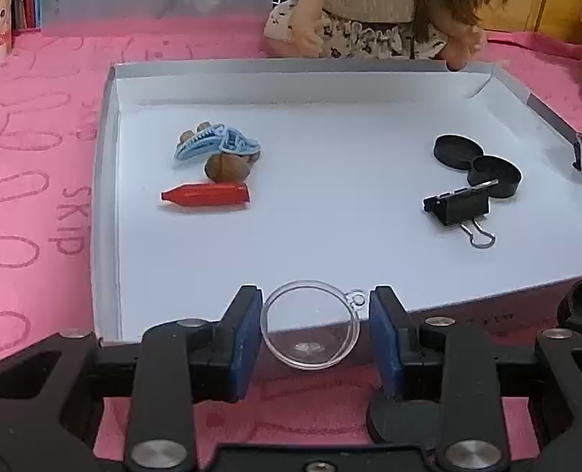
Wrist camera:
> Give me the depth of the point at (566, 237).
28.9 cm.
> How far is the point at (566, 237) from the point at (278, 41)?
Roughly 27.0 cm in a straight line.
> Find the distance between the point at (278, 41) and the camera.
Around 41.7 cm.
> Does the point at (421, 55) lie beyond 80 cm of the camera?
No.
